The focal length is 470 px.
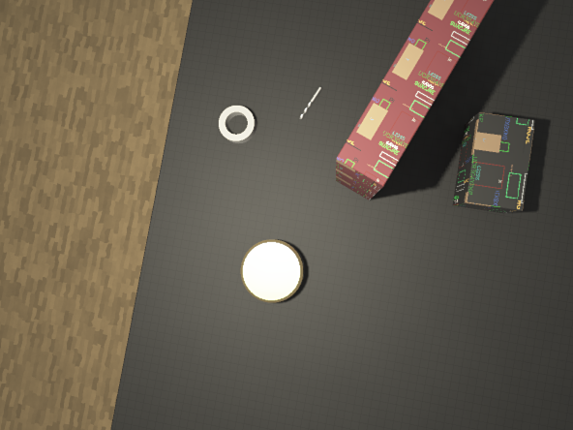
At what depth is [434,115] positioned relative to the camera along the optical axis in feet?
2.125

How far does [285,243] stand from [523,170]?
316 millimetres

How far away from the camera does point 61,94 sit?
155.2 cm

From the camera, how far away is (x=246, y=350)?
0.663 m

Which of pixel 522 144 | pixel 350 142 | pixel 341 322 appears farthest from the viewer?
pixel 341 322

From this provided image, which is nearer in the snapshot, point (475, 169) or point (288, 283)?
point (475, 169)

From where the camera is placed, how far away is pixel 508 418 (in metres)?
0.622

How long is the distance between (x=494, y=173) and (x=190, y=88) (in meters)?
0.435

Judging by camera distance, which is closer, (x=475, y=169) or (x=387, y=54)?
(x=475, y=169)

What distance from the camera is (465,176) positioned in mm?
596

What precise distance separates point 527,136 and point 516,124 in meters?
0.019

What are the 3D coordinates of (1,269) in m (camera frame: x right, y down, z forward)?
(-0.915, 0.176, 1.550)

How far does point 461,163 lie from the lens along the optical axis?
627mm

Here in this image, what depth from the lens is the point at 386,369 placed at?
64.2cm

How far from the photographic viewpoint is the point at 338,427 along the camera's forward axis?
2.119ft

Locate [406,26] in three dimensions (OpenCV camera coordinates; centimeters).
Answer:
(17.0, -26.8, 65.7)

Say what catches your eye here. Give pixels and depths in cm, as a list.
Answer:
- box (413, 82): 45.3 cm
- can (272, 270): 62.8 cm

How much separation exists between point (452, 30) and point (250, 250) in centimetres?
36.2
